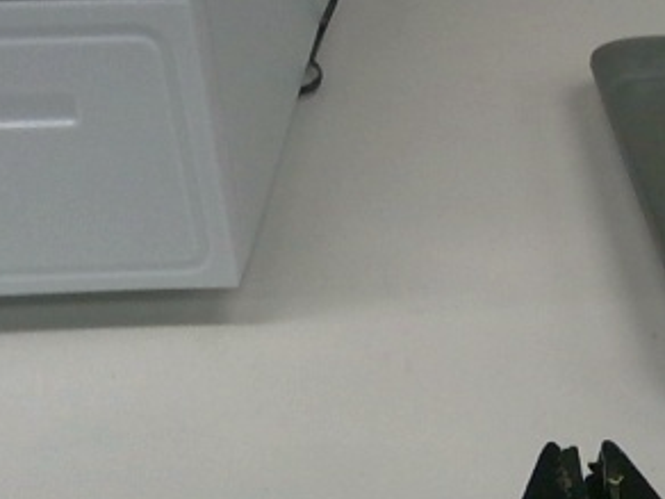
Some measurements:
[INFO] the spot at (46, 240) depth (from camera) (cm): 26
[INFO] the spot at (151, 292) depth from viewpoint (cm): 29
[INFO] the spot at (51, 42) z-depth (cm): 23
[INFO] Euclidean distance the spot at (183, 137) to the spot at (219, 156) (cm): 1
[INFO] the spot at (183, 137)-to-spot at (379, 304) depth gap (cm): 4
[INFO] the spot at (219, 156) depth (cm): 24
